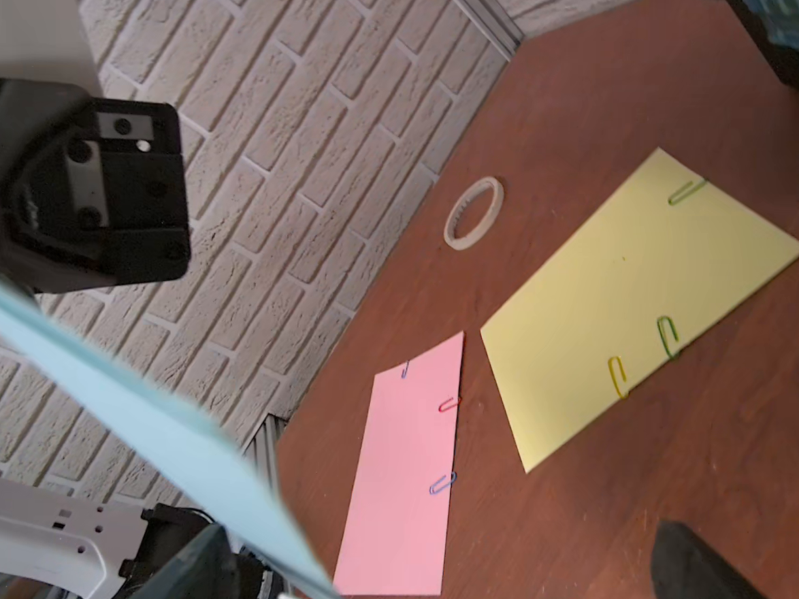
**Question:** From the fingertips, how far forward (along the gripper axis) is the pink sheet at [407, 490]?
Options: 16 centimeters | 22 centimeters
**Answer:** 22 centimeters

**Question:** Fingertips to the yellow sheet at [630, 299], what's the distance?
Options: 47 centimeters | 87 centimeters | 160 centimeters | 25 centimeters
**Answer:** 25 centimeters

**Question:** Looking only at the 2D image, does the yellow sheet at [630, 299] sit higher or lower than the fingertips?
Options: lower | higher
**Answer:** higher

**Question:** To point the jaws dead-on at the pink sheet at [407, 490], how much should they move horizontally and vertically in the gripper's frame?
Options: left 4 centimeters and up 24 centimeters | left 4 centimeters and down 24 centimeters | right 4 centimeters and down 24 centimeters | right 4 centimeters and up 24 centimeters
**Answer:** left 4 centimeters and down 24 centimeters

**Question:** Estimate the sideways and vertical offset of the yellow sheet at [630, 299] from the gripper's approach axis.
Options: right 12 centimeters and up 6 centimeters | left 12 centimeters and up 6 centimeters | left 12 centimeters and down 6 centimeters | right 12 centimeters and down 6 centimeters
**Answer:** right 12 centimeters and down 6 centimeters

